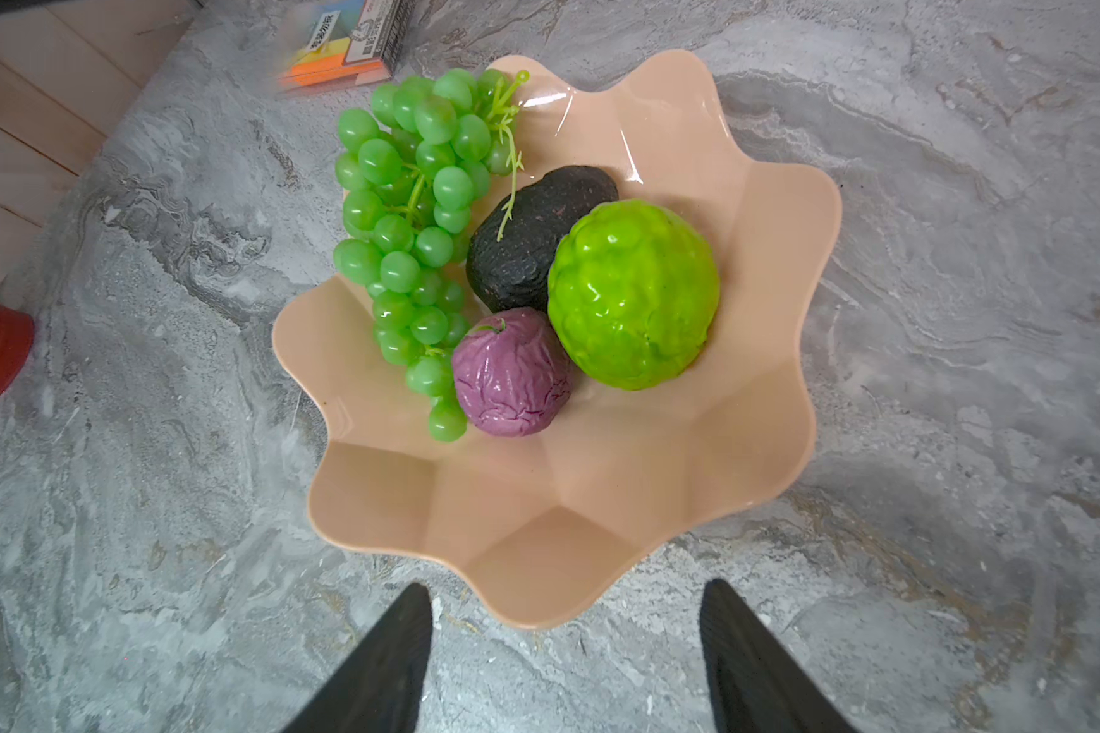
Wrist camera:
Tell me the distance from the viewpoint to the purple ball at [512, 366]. 182 mm
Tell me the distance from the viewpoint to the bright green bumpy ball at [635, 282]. 164 mm
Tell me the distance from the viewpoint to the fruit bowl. 187 mm
